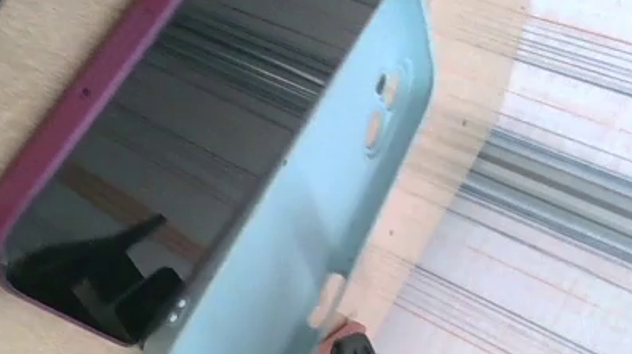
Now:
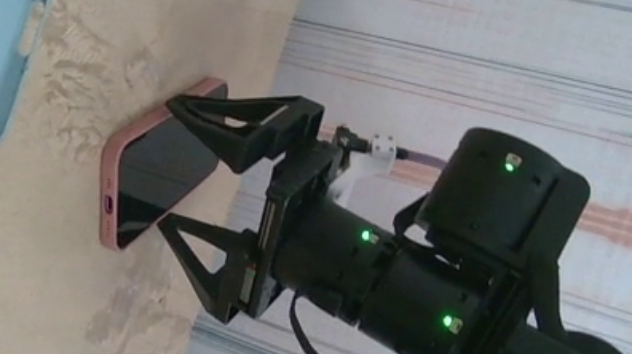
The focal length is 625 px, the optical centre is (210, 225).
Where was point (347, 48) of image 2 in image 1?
[454, 304]
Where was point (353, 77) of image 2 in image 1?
[456, 334]
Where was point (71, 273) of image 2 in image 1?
out of view
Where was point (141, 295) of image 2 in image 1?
out of view
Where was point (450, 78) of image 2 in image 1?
out of view
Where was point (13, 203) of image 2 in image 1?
out of view
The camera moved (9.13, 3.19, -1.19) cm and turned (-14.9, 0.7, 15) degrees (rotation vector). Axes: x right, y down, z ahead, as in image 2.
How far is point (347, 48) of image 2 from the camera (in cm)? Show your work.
Match in image 1: (454, 304)
Lens distortion: small
Without the rotation = (454, 304) rotated by (14.9, -0.7, -15) degrees = (440, 77)
Parallax in x = 440 - 347 = 93 px
Pixels from centre = 440 - 210 = 230 px
Depth = (focal length * move right - pixels from centre * move ahead) / parallax = (625 * 9.13 - 230 * (-1.19)) / 93 = (5706.25 - (-273.7)) / 93 = 5979.95 / 93 = 64.3 cm
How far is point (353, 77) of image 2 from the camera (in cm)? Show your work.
Match in image 1: (456, 334)
Lens distortion: small
Without the rotation = (456, 334) rotated by (14.9, -0.7, -15) degrees = (446, 106)
Parallax in x = 446 - 353 = 93 px
Pixels from centre = 446 - 210 = 236 px
Depth = (focal length * move right - pixels from centre * move ahead) / parallax = (625 * 9.13 - 236 * (-1.19)) / 93 = (5706.25 - (-280.84)) / 93 = 5987.09 / 93 = 64.4 cm
